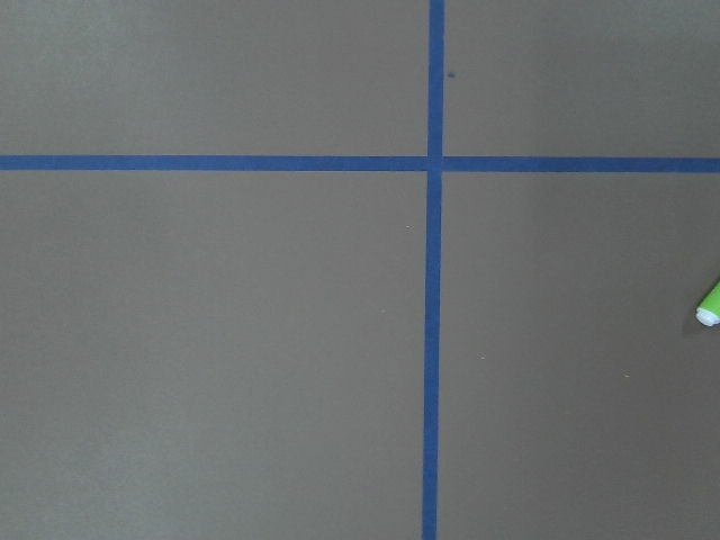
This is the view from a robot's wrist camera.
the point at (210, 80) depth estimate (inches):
14.0
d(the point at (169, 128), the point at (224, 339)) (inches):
5.9
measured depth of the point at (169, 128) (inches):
14.0
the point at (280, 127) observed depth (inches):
14.0
